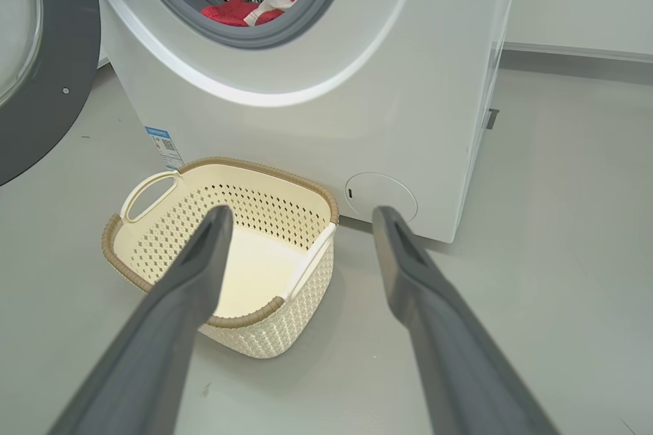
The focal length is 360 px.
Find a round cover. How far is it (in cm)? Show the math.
Position in the image: (380, 194)
Edges: (345, 197), (414, 197)
Size in pixels = 414 - 345 = 69 px
Physical size ~ 10.3 cm
Distance from the camera = focal length * physical size / size in pixels = 360 * 10.3 / 69 = 53.7 cm
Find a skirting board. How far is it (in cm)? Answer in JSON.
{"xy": [625, 56], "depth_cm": 74.3}
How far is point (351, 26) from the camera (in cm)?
39.5
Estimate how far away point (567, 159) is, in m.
0.651
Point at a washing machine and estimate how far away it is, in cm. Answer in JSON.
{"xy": [333, 104], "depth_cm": 45.4}
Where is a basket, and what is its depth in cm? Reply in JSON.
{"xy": [257, 172], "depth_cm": 54.7}
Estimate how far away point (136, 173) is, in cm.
85.0
